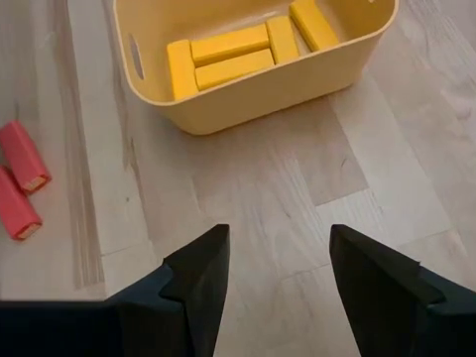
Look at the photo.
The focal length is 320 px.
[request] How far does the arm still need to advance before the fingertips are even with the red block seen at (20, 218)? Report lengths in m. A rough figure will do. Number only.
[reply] 0.15
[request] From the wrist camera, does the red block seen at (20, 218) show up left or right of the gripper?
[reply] left
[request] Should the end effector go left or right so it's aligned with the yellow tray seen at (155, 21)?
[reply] left
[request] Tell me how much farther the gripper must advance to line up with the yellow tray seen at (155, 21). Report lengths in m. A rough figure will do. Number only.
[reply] 0.23
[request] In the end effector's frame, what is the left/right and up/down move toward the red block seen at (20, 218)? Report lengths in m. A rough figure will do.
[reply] left 0.22; down 0.07
